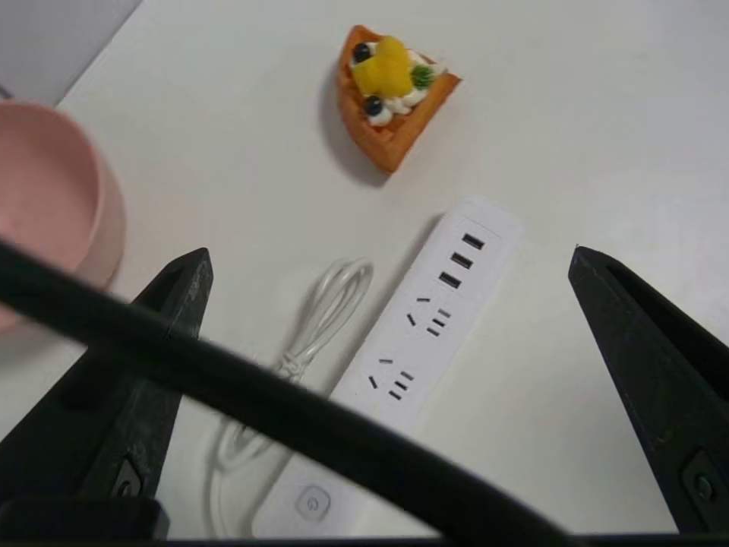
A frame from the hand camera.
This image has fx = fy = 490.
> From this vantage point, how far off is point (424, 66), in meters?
0.320m
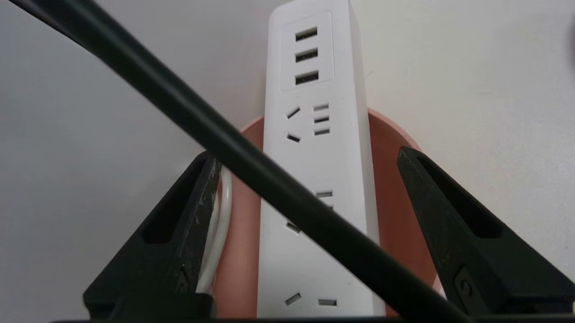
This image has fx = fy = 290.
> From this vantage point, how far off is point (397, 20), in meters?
0.267m
